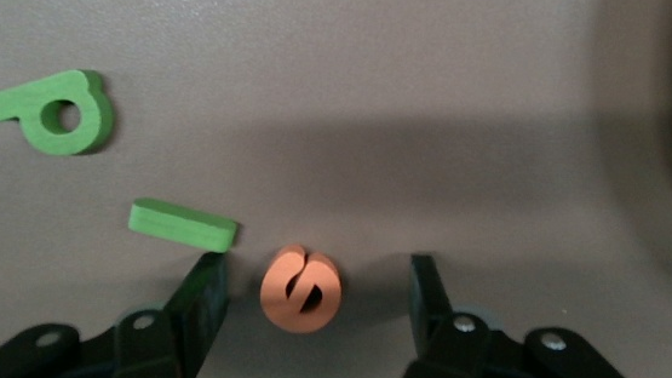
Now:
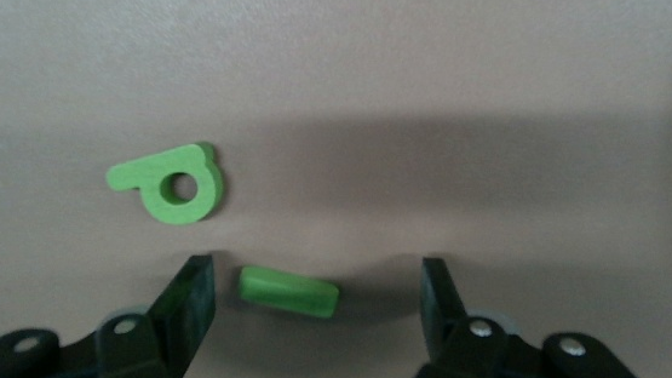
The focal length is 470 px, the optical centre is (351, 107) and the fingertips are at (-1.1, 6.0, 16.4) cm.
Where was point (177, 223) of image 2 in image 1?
[60, 154]
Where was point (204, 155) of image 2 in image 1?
[87, 81]
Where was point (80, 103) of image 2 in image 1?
out of view
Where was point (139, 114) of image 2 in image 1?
[20, 42]
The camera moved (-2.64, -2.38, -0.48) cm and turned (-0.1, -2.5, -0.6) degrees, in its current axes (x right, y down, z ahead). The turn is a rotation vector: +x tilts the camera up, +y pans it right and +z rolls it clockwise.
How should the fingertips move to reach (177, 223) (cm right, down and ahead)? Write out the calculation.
In image 1: (60, 154)
Lens distortion: small
With the camera's turn undone = (60, 154) rotated by (0.1, 2.5, 0.6) degrees = (87, 149)
Disparity in x = 87 - 177 = -90 px
Pixels from centre = 87 - 351 = -264 px
Depth = (focal length * move right - pixels from centre * move ahead) / disparity = (470 * (-2.64) - (-264) * (-0.48)) / (-90) = (-1240.8 - 126.72) / (-90) = -1367.52 / (-90) = 15.2 cm
Right of the camera = (x - centre x) * depth / focal length = (177 - 351) * 15.2 / 470 = -5.6 cm
Down from the camera = (y - centre y) * depth / focal length = (223 - 107) * 15.2 / 470 = 3.8 cm
Offset = (right, down, depth) - fingertips = (-5.6, 3.8, 15.2) - (-1.1, 6.0, 16.4) = (-4.5, -2.2, -1.2) cm
Would the fingertips close on that exact spot? no
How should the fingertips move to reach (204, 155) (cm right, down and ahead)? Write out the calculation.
In image 1: (87, 81)
Lens distortion: small
With the camera's turn undone = (87, 81) rotated by (0.1, 2.5, 0.6) degrees = (114, 78)
Disparity in x = 114 - 204 = -90 px
Pixels from centre = 114 - 351 = -237 px
Depth = (focal length * move right - pixels from centre * move ahead) / disparity = (470 * (-2.64) - (-237) * (-0.48)) / (-90) = (-1240.8 - 113.76) / (-90) = -1354.56 / (-90) = 15.1 cm
Right of the camera = (x - centre x) * depth / focal length = (204 - 351) * 15.1 / 470 = -4.7 cm
Down from the camera = (y - centre y) * depth / focal length = (155 - 107) * 15.1 / 470 = 1.5 cm
Offset = (right, down, depth) - fingertips = (-4.7, 1.5, 15.1) - (-1.1, 6.0, 16.4) = (-3.6, -4.5, -1.3) cm
Would the fingertips close on that exact spot? no
